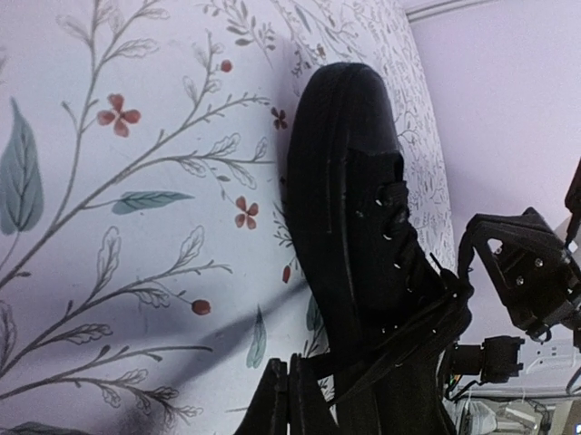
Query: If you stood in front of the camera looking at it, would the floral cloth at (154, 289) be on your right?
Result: yes
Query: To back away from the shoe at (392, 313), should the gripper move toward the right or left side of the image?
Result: left
